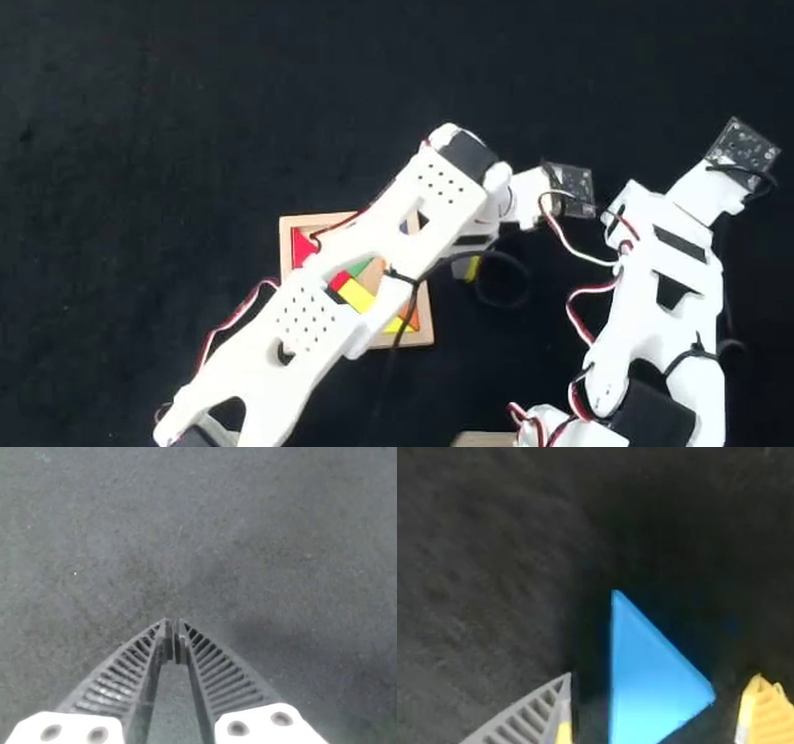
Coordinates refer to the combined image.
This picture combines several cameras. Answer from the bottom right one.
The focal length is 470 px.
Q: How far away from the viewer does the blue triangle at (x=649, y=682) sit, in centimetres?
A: about 11.0 cm
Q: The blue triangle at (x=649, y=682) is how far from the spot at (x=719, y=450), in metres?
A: about 0.053 m
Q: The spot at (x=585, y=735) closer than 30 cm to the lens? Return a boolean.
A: true
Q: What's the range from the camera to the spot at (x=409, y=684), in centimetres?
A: about 11.9 cm
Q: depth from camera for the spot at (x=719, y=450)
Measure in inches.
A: about 3.8 in
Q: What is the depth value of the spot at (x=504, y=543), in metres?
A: about 0.105 m
